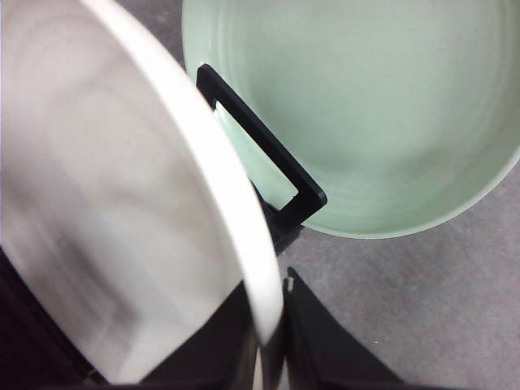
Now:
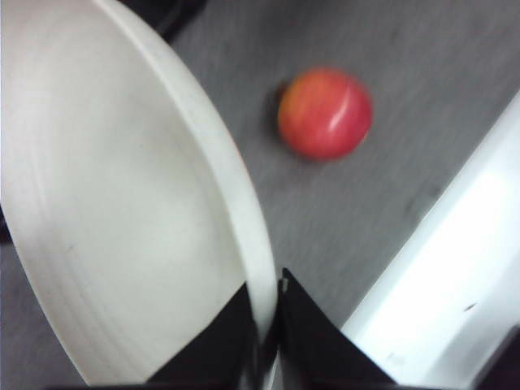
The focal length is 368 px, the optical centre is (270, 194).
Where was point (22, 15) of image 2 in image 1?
out of view
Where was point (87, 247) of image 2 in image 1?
out of view
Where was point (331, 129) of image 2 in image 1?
out of view
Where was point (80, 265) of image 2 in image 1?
out of view
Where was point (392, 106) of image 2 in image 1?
out of view
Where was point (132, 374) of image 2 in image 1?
out of view
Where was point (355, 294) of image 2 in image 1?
out of view
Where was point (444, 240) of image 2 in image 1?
out of view
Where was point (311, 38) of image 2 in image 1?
[423, 325]
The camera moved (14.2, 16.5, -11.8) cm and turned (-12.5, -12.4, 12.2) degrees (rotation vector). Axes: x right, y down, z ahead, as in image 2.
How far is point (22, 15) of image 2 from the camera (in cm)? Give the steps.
In image 1: out of view, so can't triangulate
Estimated depth ≈ 14.6 cm
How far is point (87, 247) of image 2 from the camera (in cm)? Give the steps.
In image 1: out of view, so can't triangulate
Estimated depth ≈ 20.3 cm
